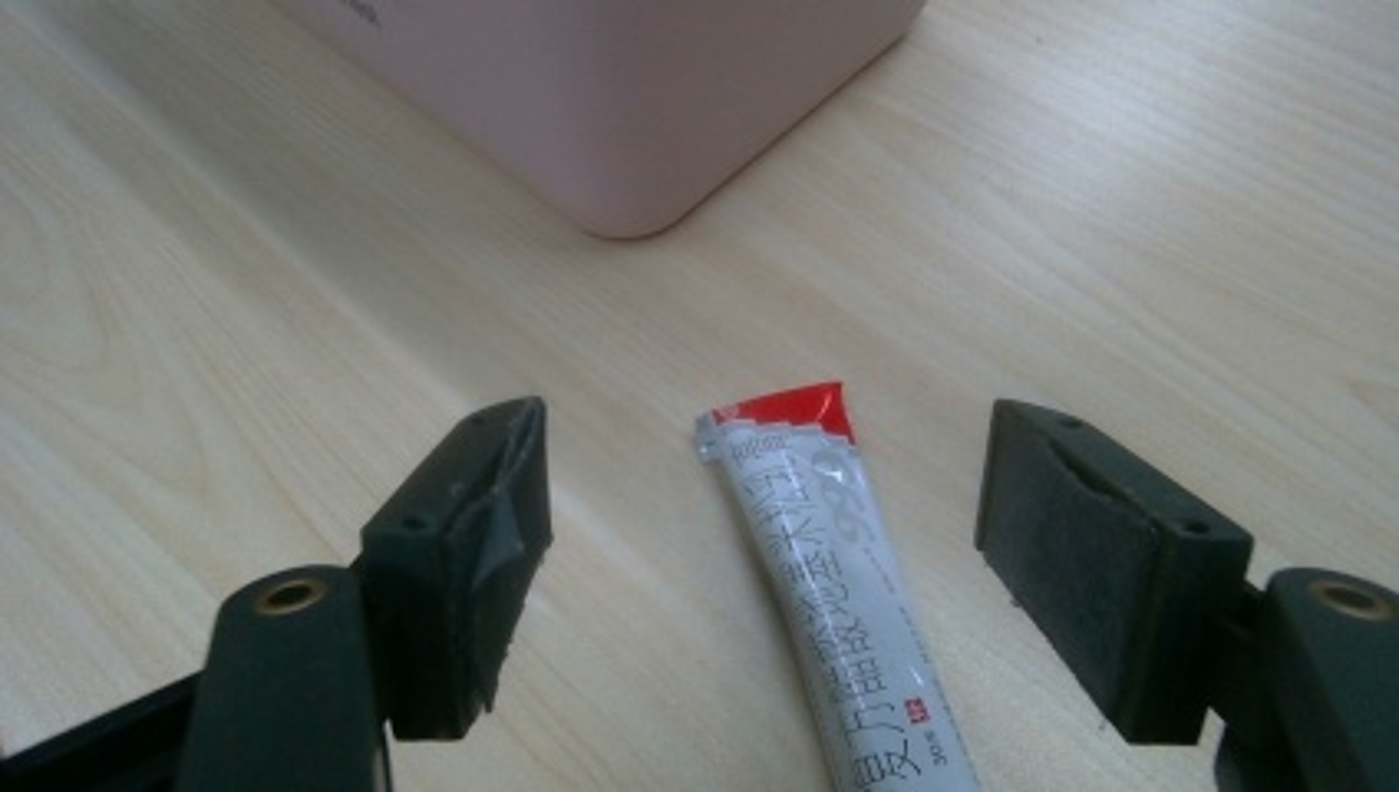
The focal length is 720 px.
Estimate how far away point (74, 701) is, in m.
0.133
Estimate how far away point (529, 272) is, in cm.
18.5
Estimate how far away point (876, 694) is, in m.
0.119
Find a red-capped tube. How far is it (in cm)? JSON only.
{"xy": [826, 546], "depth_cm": 13.4}
